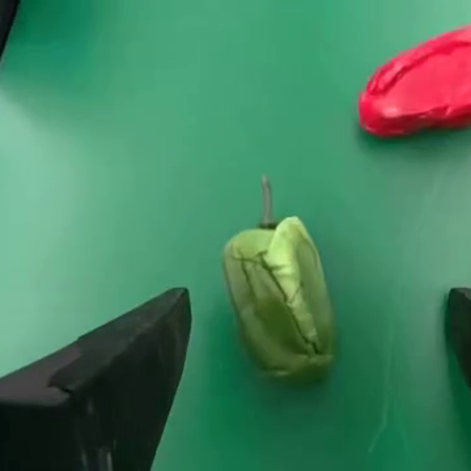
Input: Viewed from the camera, which direction does the red pepper at x=442, y=80 move if it trades places with the small green pepper at x=280, y=297: left or right?
A) left B) right
Output: A) left
Input: If a spotlight sweeping sideways lit the small green pepper at x=280, y=297 first and then the red pepper at x=442, y=80, which way was it moving, left or right?
A) right B) left
Output: A) right
